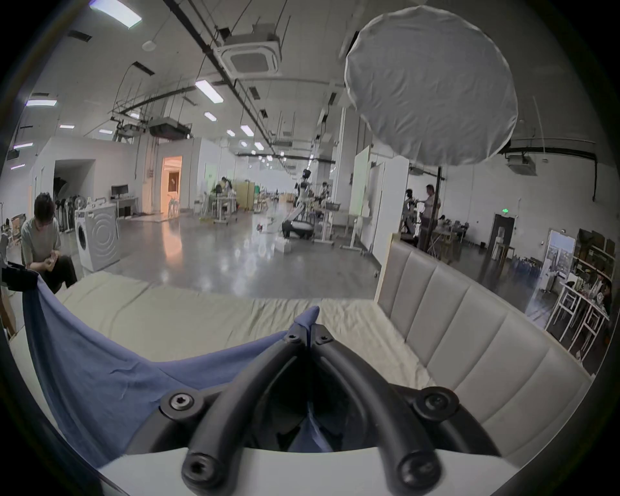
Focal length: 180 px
Question: Of the spot at (294, 254) and the spot at (340, 175), which one is farther from the camera?
Answer: spot at (340, 175)

Question: Can you measure the spot at (344, 197) to the spot at (349, 288) (m)? Number only.
Answer: 3.96

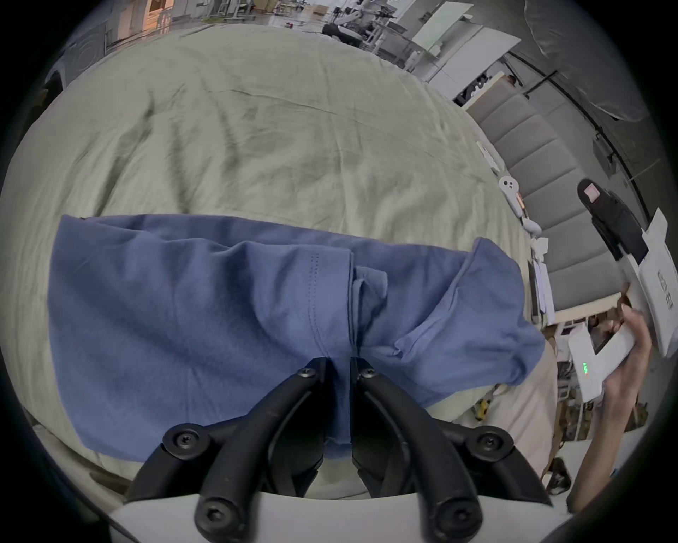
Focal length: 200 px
Question: Can you measure the spot at (342, 357) to the spot at (281, 269) (m)? Number only.
Answer: 0.06

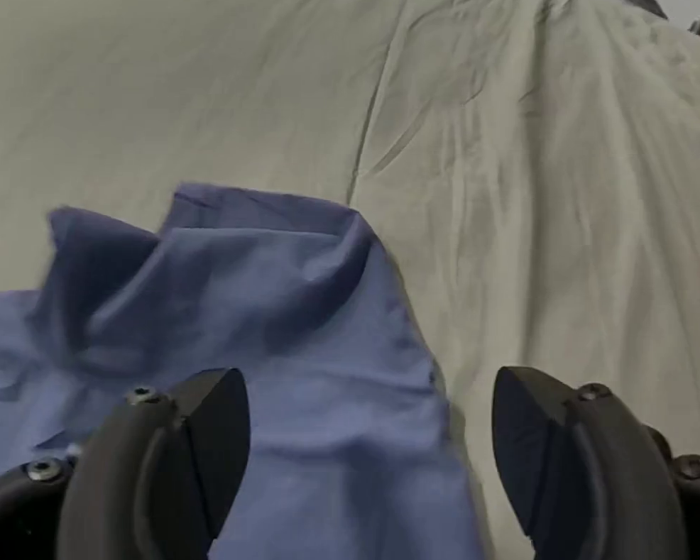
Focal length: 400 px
Question: Can you measure the spot at (672, 42) to the spot at (216, 64) (m)? Number only.
Answer: 0.64

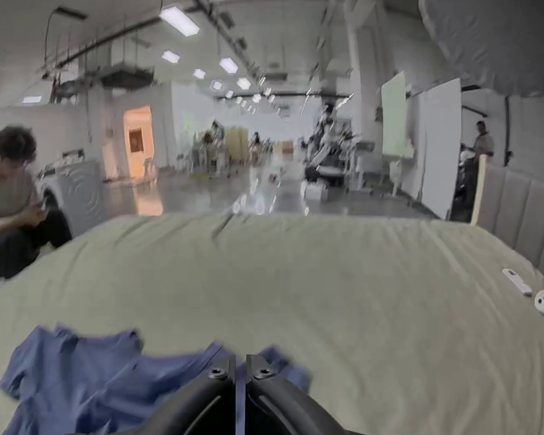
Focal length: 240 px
Question: Can you measure the spot at (388, 322) to the spot at (211, 345) (m)? Number only.
Answer: 0.31

